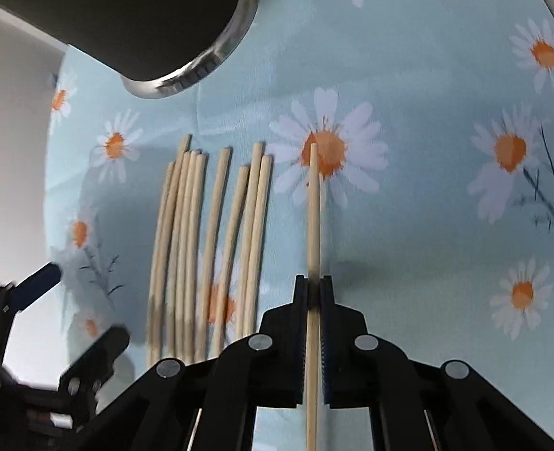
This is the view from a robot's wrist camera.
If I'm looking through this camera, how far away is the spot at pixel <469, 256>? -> 11.9 centimeters, roughly.
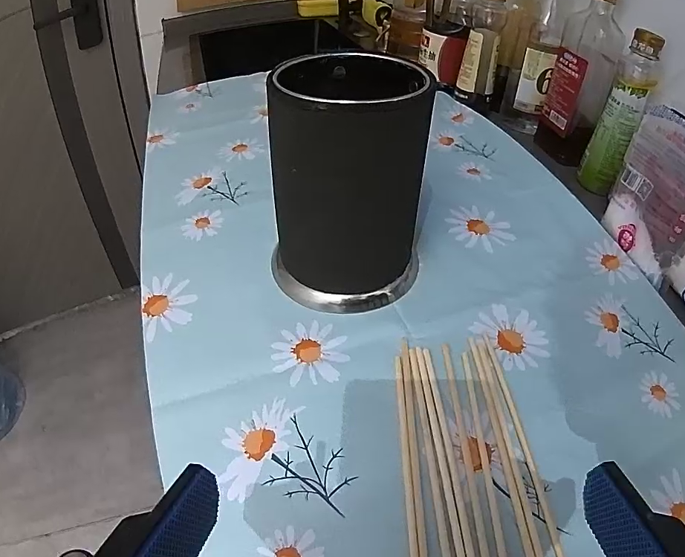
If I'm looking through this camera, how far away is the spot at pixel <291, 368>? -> 31.1 centimeters, roughly.
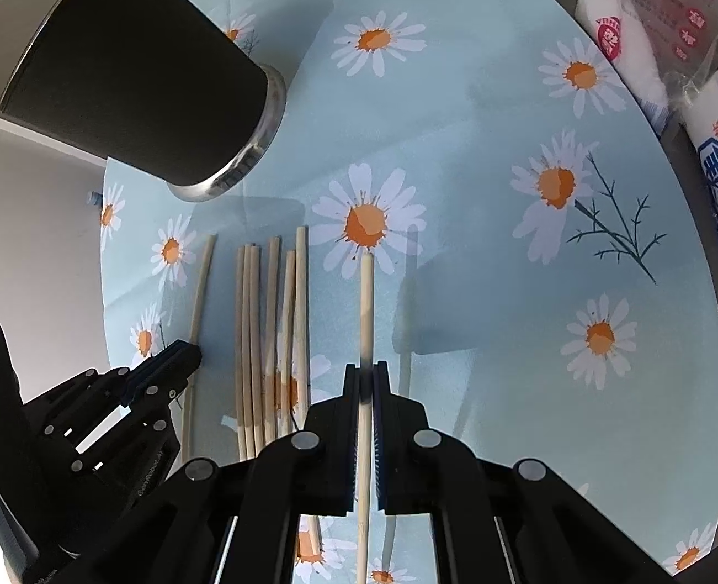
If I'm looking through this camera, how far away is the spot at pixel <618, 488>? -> 11.2 centimeters, roughly.
